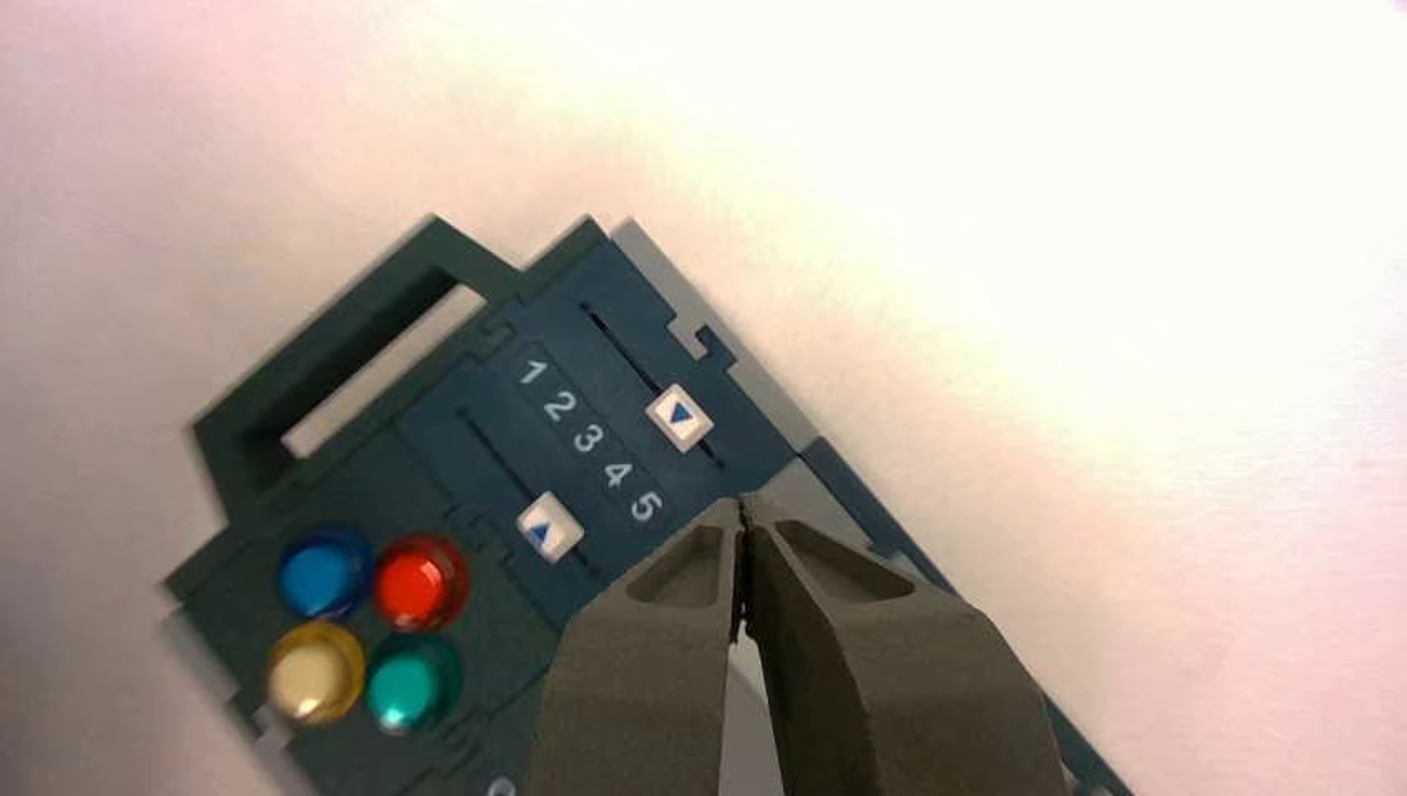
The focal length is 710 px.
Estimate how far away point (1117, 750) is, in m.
0.31
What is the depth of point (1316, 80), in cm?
32.7
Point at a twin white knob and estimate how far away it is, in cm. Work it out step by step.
Pixel: (550, 531)
Edge pixels: (529, 507), (571, 549)
Apparent size = √((571 - 529)² + (549 - 507)²) = 59 px
Physical size ≈ 1.9 cm
Distance from the camera = focal length · physical size / apparent size = 710 · 1.9 / 59 = 22.9 cm
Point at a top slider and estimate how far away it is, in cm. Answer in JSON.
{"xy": [681, 417], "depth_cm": 23.2}
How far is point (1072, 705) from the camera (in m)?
0.31
